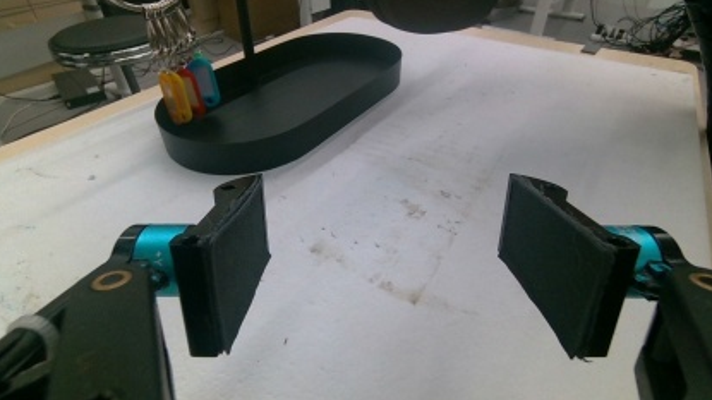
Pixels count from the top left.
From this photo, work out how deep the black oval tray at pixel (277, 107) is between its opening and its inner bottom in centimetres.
3
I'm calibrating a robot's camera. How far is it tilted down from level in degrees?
40
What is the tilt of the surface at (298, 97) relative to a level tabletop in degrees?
0
